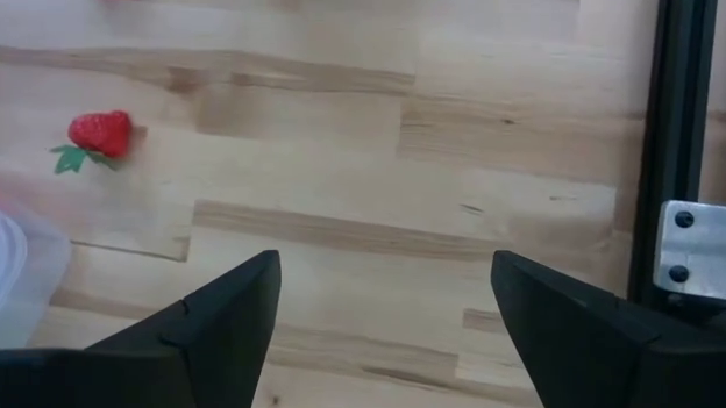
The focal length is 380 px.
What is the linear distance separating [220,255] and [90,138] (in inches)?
4.28

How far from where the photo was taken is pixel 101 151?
0.239 metres

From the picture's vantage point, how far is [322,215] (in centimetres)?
24.6

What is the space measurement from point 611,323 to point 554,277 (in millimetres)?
21

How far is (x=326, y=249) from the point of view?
24.5cm

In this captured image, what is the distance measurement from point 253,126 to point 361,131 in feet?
0.239

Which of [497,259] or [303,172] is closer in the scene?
[497,259]

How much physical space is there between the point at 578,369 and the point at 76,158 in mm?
279

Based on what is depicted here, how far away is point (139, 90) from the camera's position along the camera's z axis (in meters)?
0.260

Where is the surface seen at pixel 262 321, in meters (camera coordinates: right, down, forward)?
(-0.024, 0.028, 0.089)

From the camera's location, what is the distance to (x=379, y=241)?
24.3 cm

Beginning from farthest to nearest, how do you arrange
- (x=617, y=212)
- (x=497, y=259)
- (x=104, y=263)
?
(x=104, y=263) > (x=617, y=212) > (x=497, y=259)

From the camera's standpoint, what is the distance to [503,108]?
0.242 m

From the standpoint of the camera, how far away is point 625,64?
0.237 metres

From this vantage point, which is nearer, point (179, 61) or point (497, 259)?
point (497, 259)

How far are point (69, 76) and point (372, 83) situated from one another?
21.6cm

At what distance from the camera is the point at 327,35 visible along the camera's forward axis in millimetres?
252

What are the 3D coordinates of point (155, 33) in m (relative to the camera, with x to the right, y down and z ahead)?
(-0.145, -0.120, 0.261)

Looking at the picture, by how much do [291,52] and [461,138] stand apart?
12.7 centimetres

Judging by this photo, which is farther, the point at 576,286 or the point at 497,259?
the point at 497,259

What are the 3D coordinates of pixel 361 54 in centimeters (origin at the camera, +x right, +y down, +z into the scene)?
(-0.1, -9.9, 25.0)

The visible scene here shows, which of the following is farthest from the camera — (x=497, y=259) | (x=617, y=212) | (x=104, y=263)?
(x=104, y=263)

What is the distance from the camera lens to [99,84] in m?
0.262
